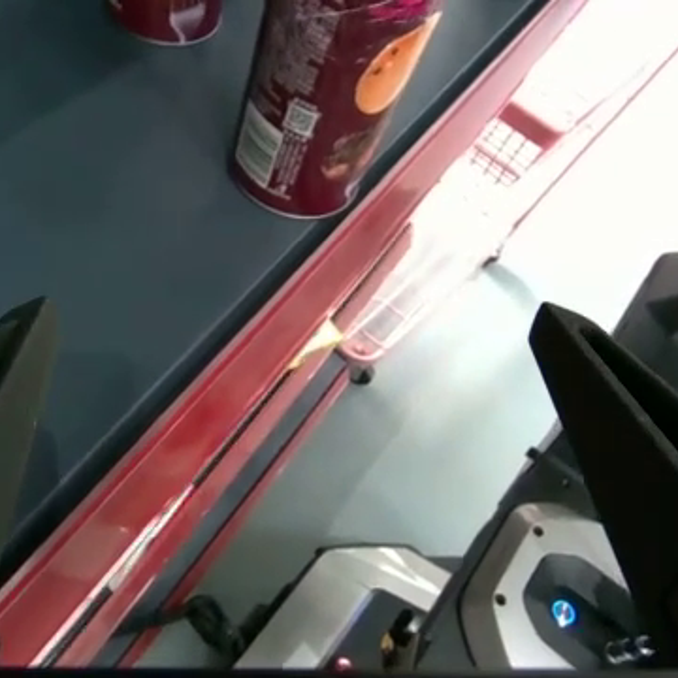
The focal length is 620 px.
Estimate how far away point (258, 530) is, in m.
1.173
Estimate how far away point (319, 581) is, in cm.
96.3
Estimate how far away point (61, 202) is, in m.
0.277
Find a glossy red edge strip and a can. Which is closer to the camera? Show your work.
Glossy red edge strip: at (36, 605), depth ≈ 20.5 cm
Can: at (338, 46), depth ≈ 23.0 cm
Comparison: 20.5 < 23.0
Closer: glossy red edge strip
